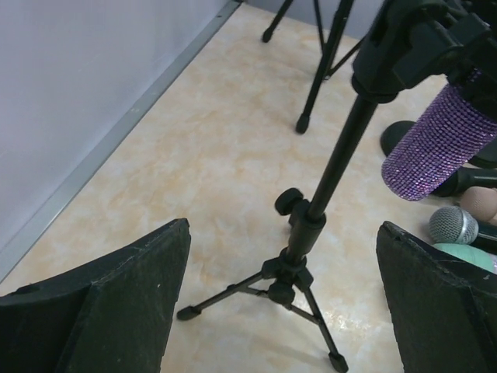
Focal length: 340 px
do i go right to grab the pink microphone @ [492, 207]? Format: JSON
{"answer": true}
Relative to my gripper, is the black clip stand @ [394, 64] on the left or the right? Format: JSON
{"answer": "right"}
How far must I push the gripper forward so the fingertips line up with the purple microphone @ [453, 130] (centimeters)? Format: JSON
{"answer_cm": 4.1}
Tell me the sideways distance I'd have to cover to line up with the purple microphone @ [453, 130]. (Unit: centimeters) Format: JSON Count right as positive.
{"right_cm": 8.3}
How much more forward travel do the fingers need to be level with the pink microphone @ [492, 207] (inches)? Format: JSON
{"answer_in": 6.8}
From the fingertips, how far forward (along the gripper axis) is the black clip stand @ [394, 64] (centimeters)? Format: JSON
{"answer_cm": 3.9}
